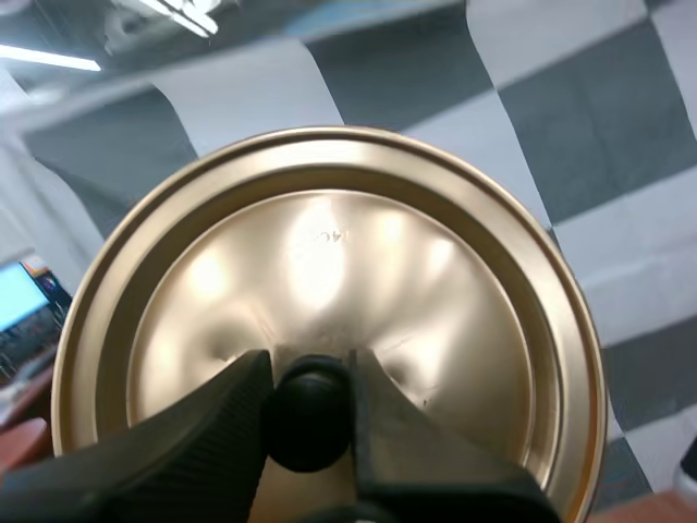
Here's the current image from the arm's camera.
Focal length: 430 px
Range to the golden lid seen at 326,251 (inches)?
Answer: roughly 5.6 in
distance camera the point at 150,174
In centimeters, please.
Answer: roughly 45.3 cm
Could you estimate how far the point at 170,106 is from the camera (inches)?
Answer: roughly 17.4 in
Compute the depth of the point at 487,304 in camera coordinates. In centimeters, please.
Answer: roughly 14.0 cm
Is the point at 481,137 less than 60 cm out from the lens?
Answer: yes
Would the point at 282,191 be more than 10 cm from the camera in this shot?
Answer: yes
